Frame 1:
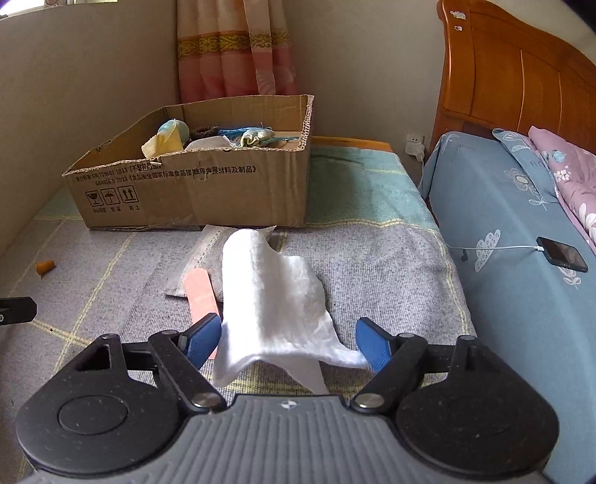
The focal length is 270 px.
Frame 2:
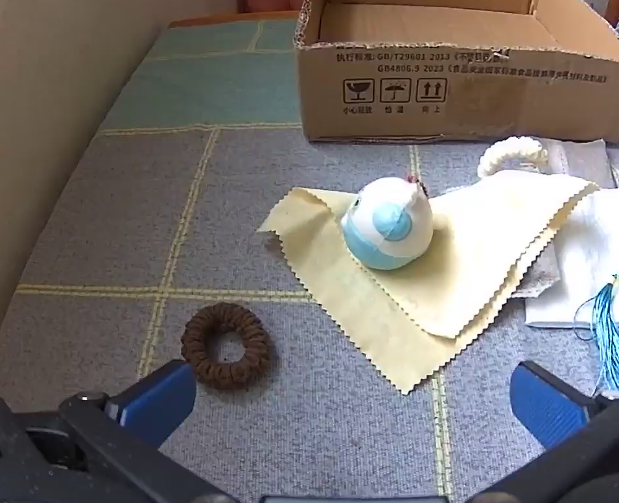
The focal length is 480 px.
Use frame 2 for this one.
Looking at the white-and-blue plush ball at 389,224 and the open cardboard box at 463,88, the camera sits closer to the white-and-blue plush ball.
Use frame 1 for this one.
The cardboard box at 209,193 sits 221 mm from the camera.
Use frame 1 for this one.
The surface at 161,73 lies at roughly 596 mm from the camera.
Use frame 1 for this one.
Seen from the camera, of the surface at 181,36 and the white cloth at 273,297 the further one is the surface at 181,36.
